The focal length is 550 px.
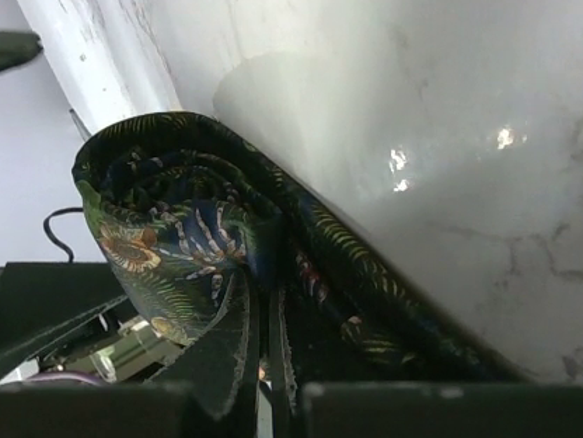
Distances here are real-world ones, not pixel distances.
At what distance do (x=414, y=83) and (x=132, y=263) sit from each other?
9.8cm

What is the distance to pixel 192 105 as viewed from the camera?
168 mm

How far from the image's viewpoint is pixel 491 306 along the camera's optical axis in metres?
0.08

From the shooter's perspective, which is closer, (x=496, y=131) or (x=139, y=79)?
(x=496, y=131)

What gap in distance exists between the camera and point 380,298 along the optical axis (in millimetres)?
104

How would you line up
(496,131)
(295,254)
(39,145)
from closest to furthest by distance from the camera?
(496,131)
(295,254)
(39,145)

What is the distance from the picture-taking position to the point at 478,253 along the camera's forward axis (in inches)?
3.01

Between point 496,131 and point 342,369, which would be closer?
point 496,131

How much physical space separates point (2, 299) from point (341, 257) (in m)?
0.15

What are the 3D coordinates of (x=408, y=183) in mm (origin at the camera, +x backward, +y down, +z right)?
(-83, -5, 17)

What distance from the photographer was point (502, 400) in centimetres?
3.4

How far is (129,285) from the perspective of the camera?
153 mm

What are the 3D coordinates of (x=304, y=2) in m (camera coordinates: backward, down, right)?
(-0.082, -0.033, 0.002)

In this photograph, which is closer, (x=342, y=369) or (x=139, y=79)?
(x=342, y=369)

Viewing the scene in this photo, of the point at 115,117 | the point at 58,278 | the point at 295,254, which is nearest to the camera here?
the point at 295,254

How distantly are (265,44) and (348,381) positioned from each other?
2.40 inches

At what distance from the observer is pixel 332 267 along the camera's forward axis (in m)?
0.12

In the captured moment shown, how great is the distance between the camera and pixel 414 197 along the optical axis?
8.4 centimetres

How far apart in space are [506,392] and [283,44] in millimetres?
74

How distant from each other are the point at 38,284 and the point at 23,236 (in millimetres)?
666

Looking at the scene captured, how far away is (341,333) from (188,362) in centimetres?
3.6

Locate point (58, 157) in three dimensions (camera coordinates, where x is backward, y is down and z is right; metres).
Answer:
(-0.761, -0.086, -0.330)

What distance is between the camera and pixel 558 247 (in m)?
0.06
